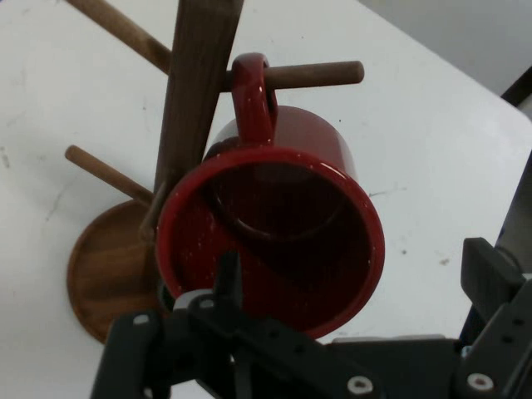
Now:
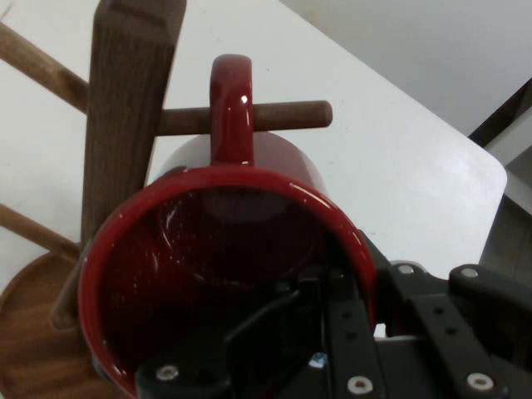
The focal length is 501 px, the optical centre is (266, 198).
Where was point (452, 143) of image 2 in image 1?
[483, 104]
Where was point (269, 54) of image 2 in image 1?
[304, 22]
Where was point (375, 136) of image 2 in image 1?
[407, 99]
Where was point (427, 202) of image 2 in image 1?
[457, 161]
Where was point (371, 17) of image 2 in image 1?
out of view
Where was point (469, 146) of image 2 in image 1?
[500, 106]
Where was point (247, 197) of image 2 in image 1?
hidden
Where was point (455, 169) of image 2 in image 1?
[485, 129]
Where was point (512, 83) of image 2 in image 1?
out of view
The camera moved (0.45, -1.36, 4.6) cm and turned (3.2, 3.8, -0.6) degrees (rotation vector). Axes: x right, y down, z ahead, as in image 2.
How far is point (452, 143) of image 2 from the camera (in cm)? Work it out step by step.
Same point in image 1: (483, 104)
Lens distortion: small
Corrected for the turn = (483, 104) rotated by (-3.2, -3.8, 0.6) degrees = (444, 137)
Shift in x = 444 − 452 = -8 px, too small to triangulate
Estimated depth ≈ 66.6 cm
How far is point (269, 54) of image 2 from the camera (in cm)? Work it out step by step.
Same point in image 1: (304, 22)
Lens distortion: small
Corrected for the turn = (304, 22) rotated by (-3.2, -3.8, 0.6) degrees = (272, 54)
Shift in x = 272 − 269 = 3 px, too small to triangulate
Estimated depth ≈ 62.8 cm
